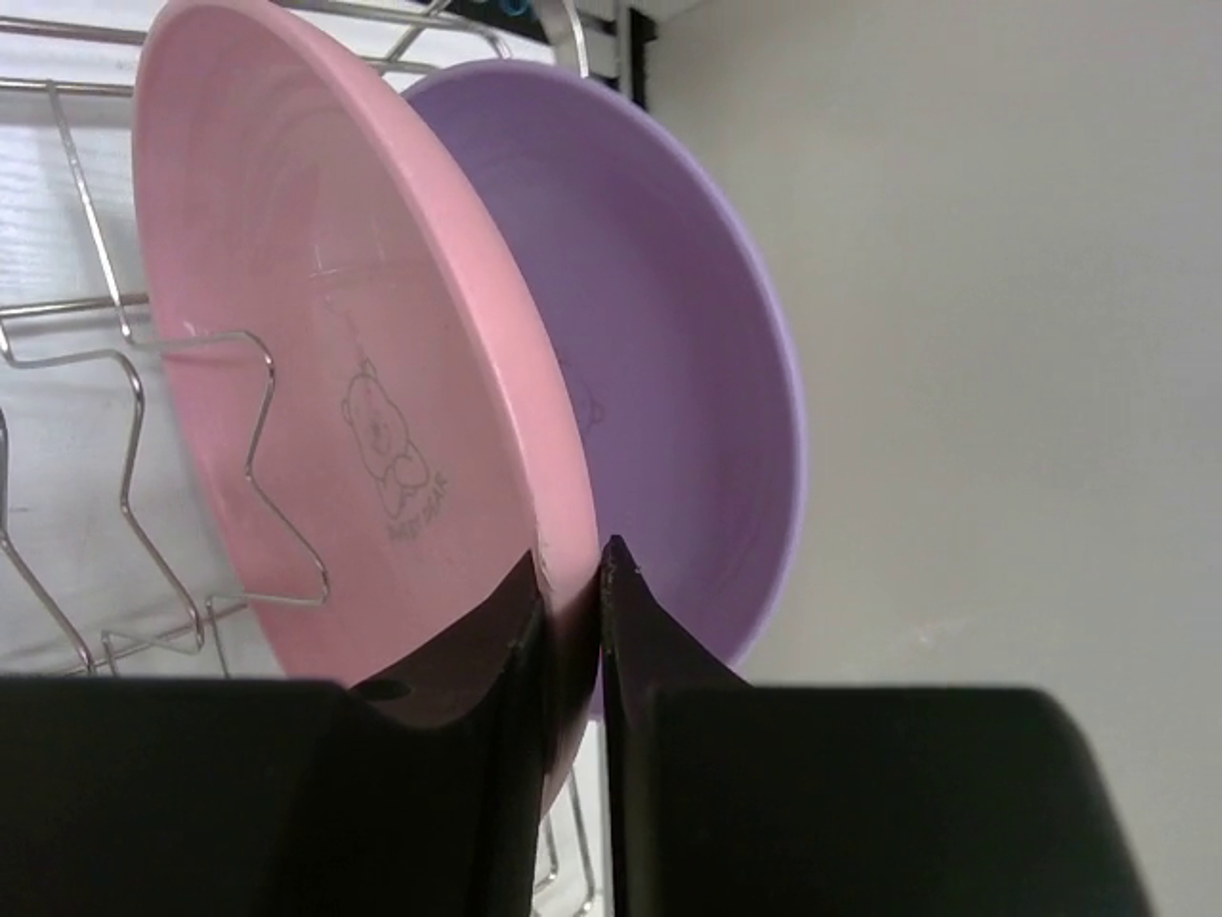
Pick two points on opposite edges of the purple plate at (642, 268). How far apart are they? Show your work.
Real span ≈ 15.4 cm
Opposite edges: (533, 64), (774, 607)
Span in the image = sqrt((774 - 533)^2 + (607 - 64)^2) = 594 px
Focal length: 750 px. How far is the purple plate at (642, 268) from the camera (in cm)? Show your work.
Depth = focal length * real span / span in the image = 750 * 15.4 / 594 = 19.4 cm
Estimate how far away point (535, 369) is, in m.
0.111
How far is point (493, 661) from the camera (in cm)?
8.5
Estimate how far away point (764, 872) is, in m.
0.029
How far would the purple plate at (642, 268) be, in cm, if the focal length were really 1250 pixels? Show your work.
Depth = focal length * real span / span in the image = 1250 * 15.4 / 594 = 32.4 cm
